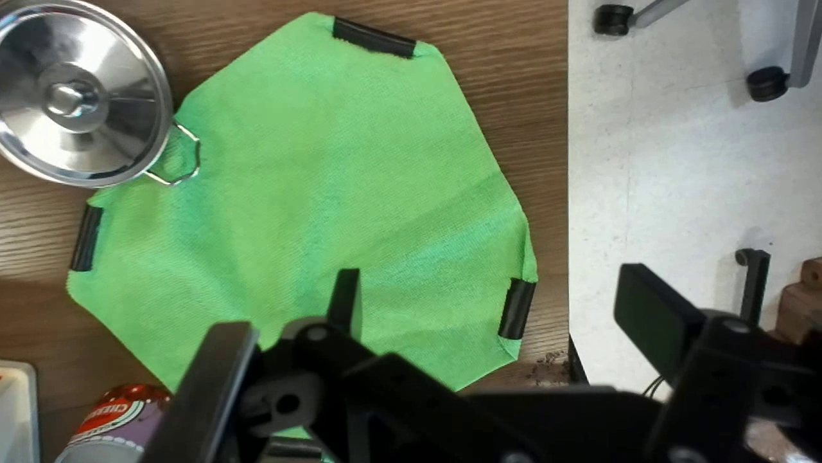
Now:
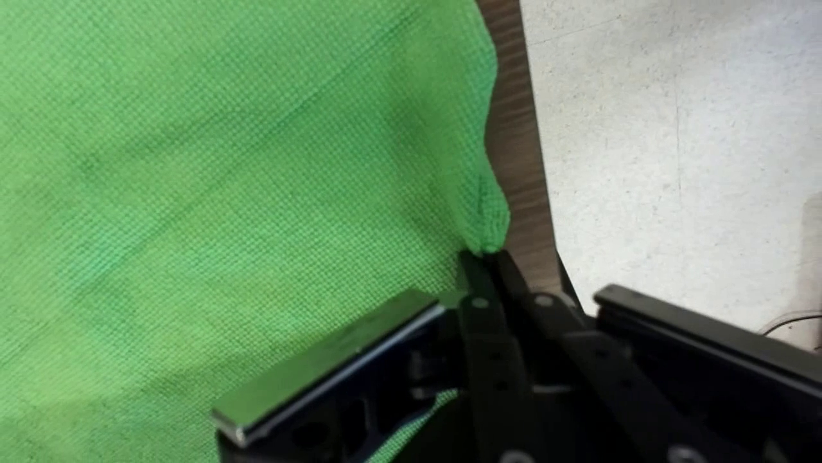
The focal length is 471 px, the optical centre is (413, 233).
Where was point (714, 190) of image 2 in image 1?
[652, 244]
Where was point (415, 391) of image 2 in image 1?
on the gripper
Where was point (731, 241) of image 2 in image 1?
hidden
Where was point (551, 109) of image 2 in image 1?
hidden
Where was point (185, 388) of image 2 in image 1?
hidden
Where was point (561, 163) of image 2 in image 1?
hidden
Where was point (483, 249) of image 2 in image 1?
moved
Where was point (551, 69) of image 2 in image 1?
hidden
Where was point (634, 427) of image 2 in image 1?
on the gripper
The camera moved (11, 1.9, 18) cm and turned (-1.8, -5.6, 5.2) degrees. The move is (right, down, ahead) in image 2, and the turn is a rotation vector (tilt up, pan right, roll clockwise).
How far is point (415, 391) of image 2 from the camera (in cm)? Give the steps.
Same point in image 1: it moves with the camera, so can't triangulate
Depth ≈ 12.3 cm
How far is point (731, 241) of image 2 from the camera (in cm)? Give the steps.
Same point in image 1: hidden, so can't triangulate
Depth ≈ 101.9 cm
